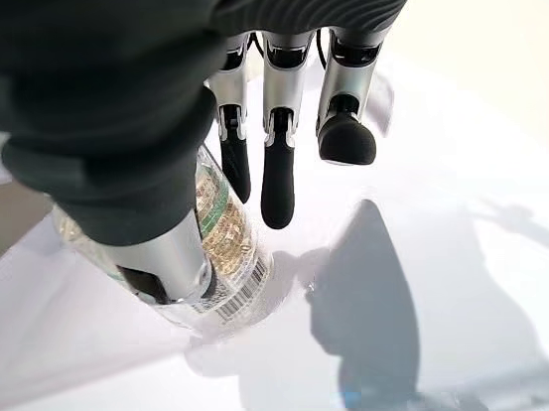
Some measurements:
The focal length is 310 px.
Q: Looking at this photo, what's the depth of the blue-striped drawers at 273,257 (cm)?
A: no blue-striped drawers in this image
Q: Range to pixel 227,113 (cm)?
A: 13.0 centimeters
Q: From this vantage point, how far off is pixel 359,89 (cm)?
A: 10.3 centimeters
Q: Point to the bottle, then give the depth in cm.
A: 221,232, 10.7 centimeters
